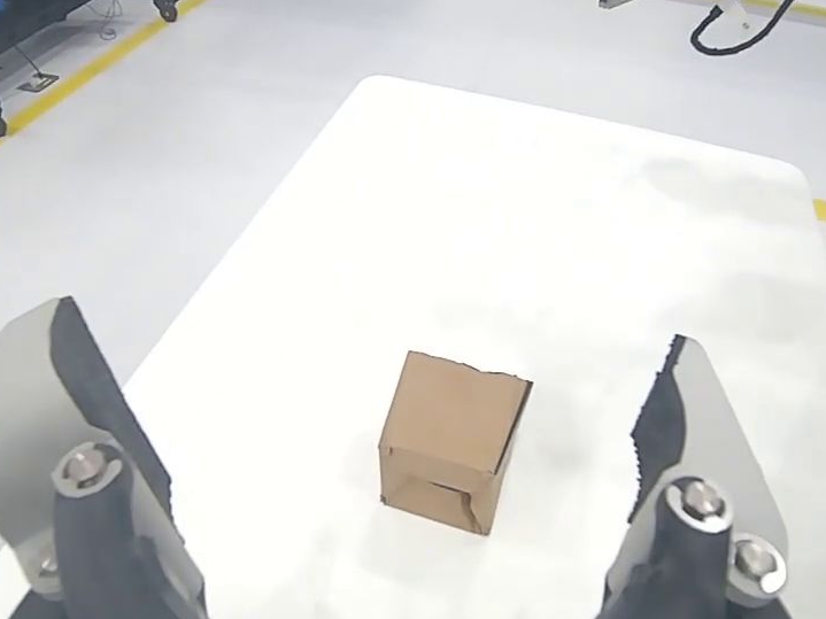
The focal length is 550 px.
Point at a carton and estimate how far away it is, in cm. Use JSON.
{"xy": [453, 441], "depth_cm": 32.9}
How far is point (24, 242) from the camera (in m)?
1.453
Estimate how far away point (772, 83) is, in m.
2.044
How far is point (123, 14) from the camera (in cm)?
245.4
